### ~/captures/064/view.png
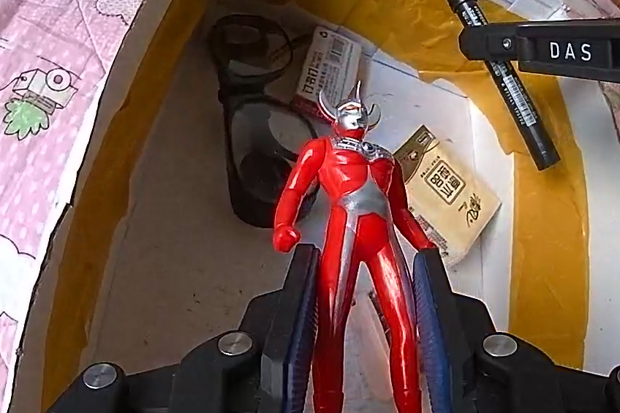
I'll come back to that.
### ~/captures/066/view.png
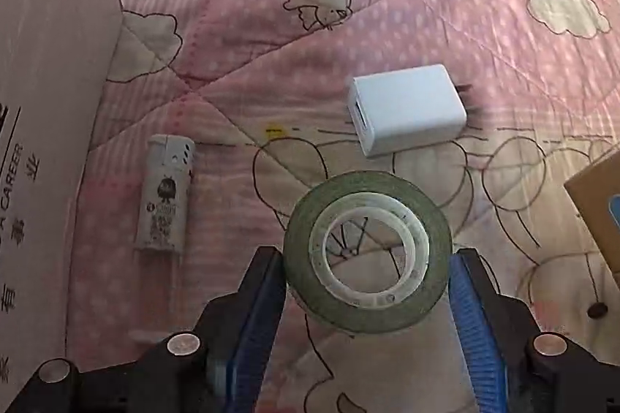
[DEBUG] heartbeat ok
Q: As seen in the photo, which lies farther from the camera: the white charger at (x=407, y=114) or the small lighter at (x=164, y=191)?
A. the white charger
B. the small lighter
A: A
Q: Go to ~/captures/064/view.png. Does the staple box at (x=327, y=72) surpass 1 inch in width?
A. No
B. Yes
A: B
